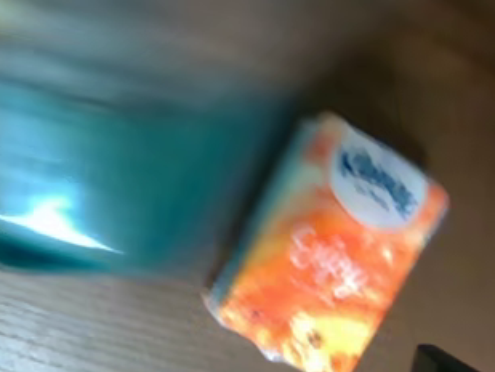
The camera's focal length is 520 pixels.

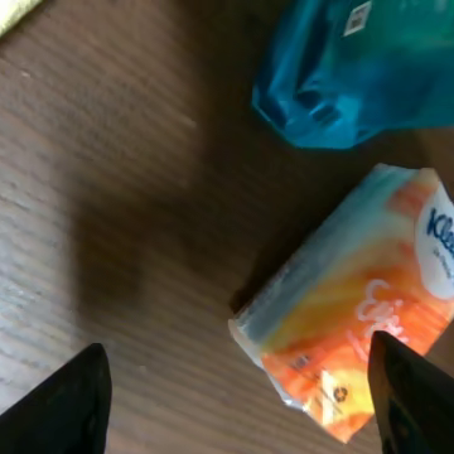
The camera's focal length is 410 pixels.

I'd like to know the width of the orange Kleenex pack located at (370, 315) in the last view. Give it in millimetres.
53 millimetres
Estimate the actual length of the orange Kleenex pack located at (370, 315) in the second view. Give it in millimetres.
77 millimetres
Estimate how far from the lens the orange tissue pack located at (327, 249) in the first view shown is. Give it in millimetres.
167 millimetres
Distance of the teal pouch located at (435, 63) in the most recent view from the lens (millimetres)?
66 millimetres
